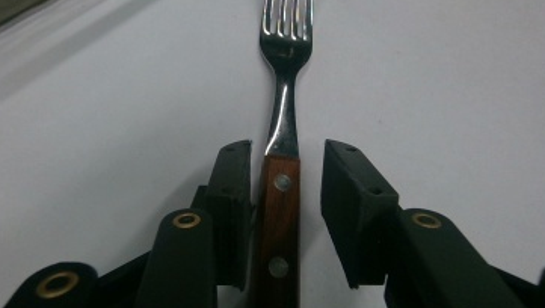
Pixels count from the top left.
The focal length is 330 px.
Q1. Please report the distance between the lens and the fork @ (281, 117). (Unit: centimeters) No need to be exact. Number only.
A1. 13

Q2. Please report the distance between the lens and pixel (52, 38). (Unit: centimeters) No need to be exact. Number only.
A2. 13

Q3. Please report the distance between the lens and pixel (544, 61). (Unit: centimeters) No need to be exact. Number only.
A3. 17

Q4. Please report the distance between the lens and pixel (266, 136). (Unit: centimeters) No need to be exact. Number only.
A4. 13

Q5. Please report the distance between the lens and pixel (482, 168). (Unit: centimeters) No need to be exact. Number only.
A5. 14

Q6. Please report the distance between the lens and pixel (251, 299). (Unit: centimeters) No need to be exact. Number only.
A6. 9

